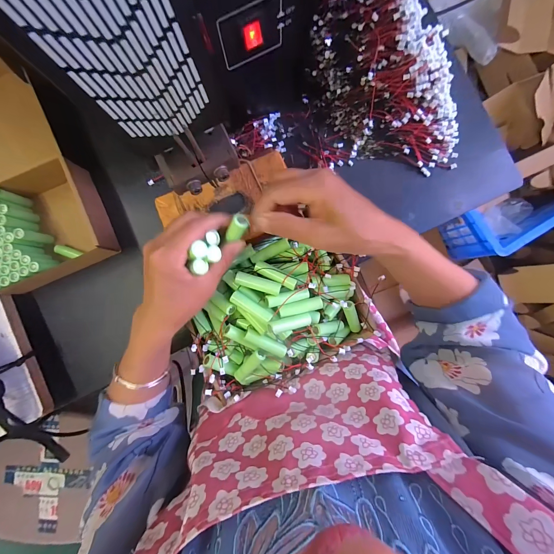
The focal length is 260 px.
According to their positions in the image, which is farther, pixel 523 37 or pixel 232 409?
pixel 523 37

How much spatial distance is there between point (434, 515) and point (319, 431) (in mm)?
84

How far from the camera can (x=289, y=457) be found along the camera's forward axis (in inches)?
7.71

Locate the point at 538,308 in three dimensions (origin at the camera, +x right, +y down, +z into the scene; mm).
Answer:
(952, 113, 952)

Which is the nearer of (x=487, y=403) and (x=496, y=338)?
(x=487, y=403)

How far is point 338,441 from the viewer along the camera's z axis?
0.664 ft

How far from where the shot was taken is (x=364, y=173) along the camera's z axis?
0.394 meters

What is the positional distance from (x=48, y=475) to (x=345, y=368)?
30.27 inches

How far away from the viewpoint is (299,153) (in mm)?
383

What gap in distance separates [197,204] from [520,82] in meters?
0.904

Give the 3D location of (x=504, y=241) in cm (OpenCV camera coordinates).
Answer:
(63.5, -9.9, 72.7)

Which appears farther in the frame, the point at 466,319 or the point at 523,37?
the point at 523,37

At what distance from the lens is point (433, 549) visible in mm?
145

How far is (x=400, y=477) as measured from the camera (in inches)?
7.01

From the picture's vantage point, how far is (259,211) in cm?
22.1

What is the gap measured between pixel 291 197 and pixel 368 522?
0.224 m

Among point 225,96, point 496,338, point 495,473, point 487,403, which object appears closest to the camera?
point 495,473

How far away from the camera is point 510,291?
978 mm

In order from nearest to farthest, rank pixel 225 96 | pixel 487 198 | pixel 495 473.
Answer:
pixel 495 473 → pixel 225 96 → pixel 487 198

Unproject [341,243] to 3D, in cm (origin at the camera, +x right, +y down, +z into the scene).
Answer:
(5.3, -2.7, 21.1)

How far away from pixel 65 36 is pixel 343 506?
0.891 ft

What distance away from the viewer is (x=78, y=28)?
0.304 feet

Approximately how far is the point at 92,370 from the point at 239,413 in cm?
28.1
